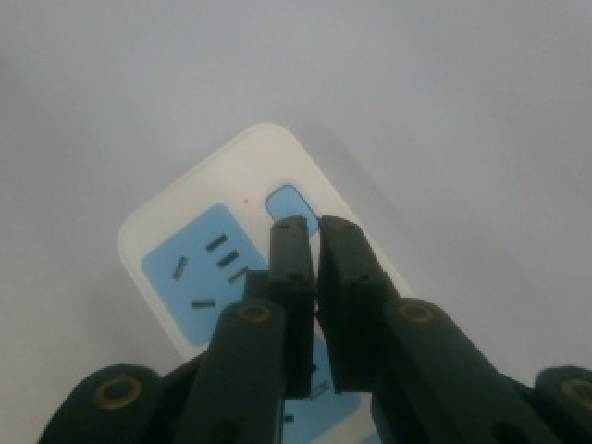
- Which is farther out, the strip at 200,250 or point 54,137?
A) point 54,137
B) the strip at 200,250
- A)
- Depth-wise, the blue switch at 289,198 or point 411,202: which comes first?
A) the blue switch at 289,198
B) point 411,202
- A)
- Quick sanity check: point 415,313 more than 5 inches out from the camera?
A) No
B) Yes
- A)
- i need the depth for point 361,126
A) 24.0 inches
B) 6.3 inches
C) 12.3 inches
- B)
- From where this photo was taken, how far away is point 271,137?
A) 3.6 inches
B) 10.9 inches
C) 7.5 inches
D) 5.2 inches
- D)
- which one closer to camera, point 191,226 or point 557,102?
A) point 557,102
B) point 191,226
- B)
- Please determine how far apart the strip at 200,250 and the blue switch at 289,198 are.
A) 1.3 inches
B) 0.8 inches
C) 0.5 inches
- A)
